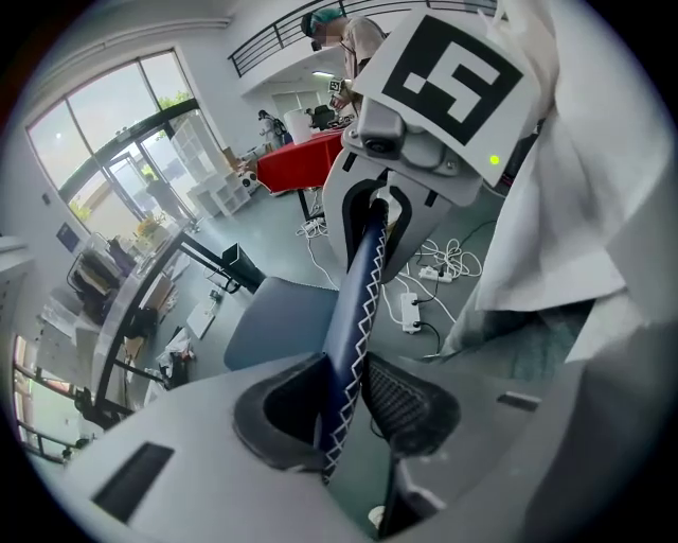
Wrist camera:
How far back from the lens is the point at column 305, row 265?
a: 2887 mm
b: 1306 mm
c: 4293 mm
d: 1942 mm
b
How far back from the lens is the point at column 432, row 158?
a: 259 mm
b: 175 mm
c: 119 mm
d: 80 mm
d
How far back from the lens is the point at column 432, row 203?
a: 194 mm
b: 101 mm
b
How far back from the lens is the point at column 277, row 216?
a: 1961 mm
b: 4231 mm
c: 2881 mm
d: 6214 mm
a
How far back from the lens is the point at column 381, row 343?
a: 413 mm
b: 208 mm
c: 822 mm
c
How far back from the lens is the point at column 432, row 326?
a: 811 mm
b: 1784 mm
a
